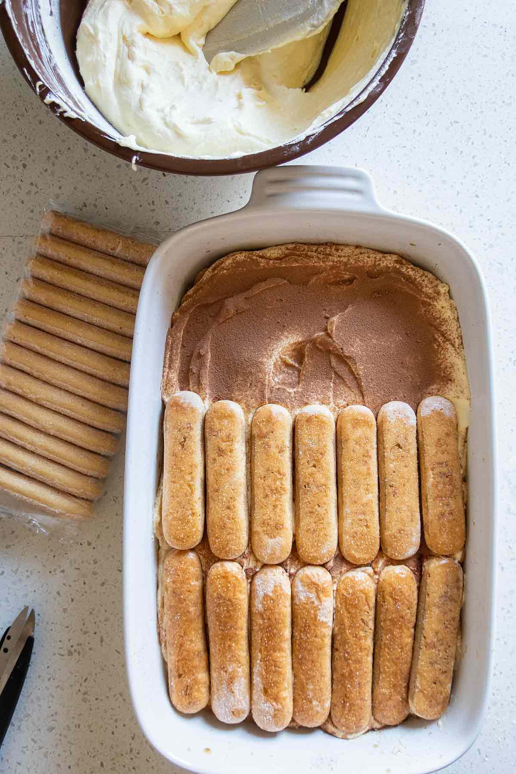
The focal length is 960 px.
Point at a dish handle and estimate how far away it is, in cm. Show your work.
Location: (314, 189)
Edges: (252, 187), (374, 192)
Apparent span = sqrt((374 - 252)**2 + (192 - 187)**2) = 122 px
Real span ~ 8.0 cm
Distance from the camera = focal length * real span / apparent span = 960 * 8.0 / 122 = 63.0 cm
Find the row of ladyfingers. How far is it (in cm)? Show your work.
Location: (313, 480)
Edges: (165, 475), (462, 484)
Apparent span = sqrt((462 - 165)**2 + (484 - 475)**2) = 297 px
Real span ~ 19.8 cm
Distance from the camera = focal length * real span / apparent span = 960 * 19.8 / 297 = 64.0 cm
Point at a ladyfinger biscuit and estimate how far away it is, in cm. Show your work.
Location: (271, 649)
Edges: (270, 566), (271, 731)
Apparent span = sqrt((271 - 270)**2 + (731 - 566)**2) = 165 px
Real span ~ 10.9 cm
Distance from the camera = focal length * real span / apparent span = 960 * 10.9 / 165 = 63.4 cm
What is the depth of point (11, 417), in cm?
69.6
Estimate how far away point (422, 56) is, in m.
0.710
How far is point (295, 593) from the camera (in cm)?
64.1
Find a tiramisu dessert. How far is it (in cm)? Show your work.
Location: (313, 491)
Edges: (309, 723), (317, 247)
Apparent span = sqrt((317 - 309)**2 + (723 - 247)**2) = 476 px
Real span ~ 31.9 cm
Distance from the camera = focal length * real span / apparent span = 960 * 31.9 / 476 = 64.3 cm
